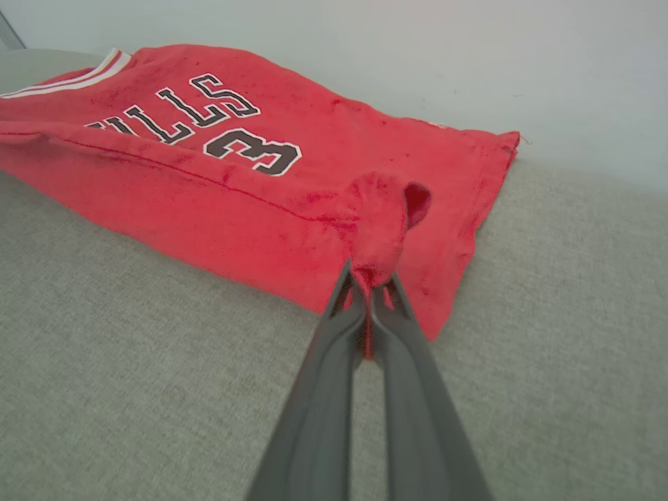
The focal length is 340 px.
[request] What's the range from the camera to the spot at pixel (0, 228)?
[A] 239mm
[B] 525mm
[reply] [A]
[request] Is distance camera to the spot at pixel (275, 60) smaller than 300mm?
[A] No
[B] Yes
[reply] [A]
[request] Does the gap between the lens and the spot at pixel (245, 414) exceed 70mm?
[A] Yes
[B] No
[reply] [A]
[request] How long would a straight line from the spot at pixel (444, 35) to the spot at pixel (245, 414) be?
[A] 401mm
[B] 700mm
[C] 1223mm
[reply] [A]
